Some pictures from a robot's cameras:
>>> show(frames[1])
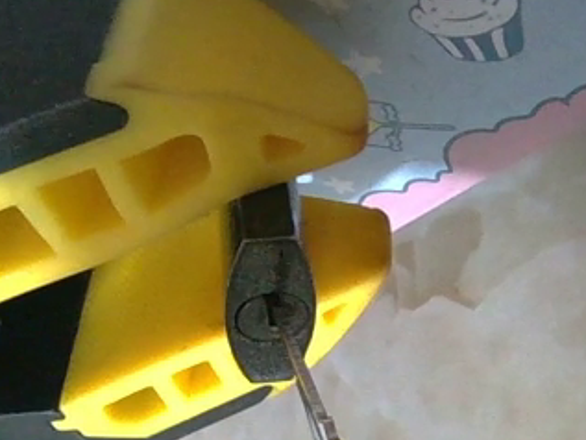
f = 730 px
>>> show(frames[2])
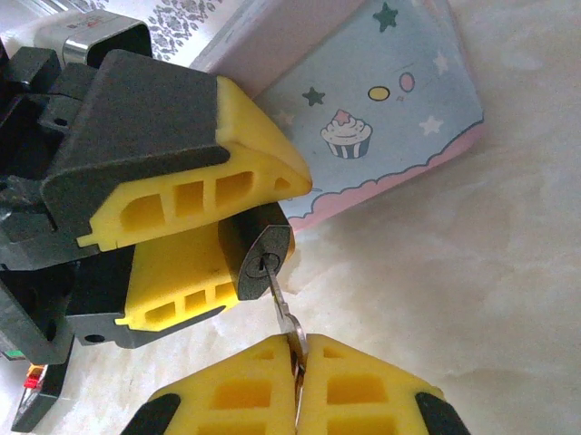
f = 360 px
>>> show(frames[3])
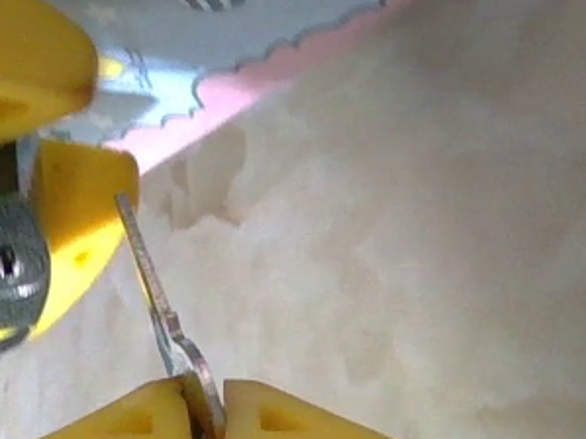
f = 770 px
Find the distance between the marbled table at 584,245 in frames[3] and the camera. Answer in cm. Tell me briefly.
Its depth is about 11.0 cm.
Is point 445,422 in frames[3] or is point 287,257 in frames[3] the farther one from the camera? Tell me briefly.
Point 287,257 in frames[3] is further.
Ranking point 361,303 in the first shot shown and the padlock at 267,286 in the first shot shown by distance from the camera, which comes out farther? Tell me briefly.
Point 361,303 in the first shot shown is deeper.
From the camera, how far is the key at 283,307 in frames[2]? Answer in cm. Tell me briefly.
9.3 cm, roughly.
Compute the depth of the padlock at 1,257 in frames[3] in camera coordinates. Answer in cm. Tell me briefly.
The camera is 11.1 cm from the padlock at 1,257 in frames[3].
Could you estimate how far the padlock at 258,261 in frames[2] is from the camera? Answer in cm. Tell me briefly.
I'd say 10.7 cm.
